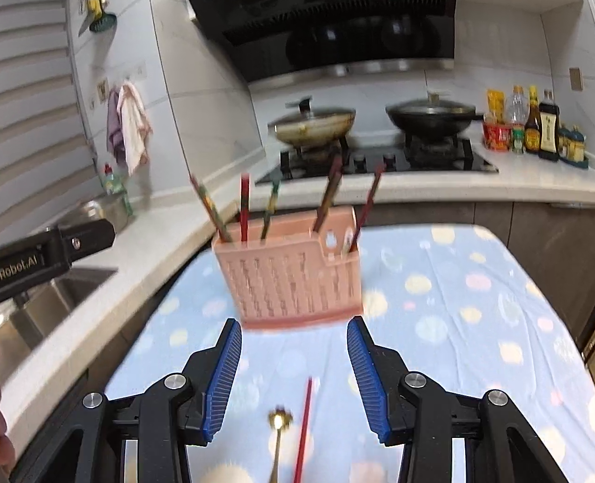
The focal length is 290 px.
> Looking at this photo, is pixel (300, 451) or pixel (55, 161) farther from where the picture was taken?
[A] pixel (55, 161)
[B] pixel (300, 451)
A
> Looking at this photo, is pixel (91, 388) or pixel (300, 214) farther from where the picture was taken?
[A] pixel (300, 214)
[B] pixel (91, 388)
A
> Looking at this photo, is pixel (370, 224) or pixel (495, 308) farther from where the picture was taken?
[A] pixel (495, 308)
[B] pixel (370, 224)
B
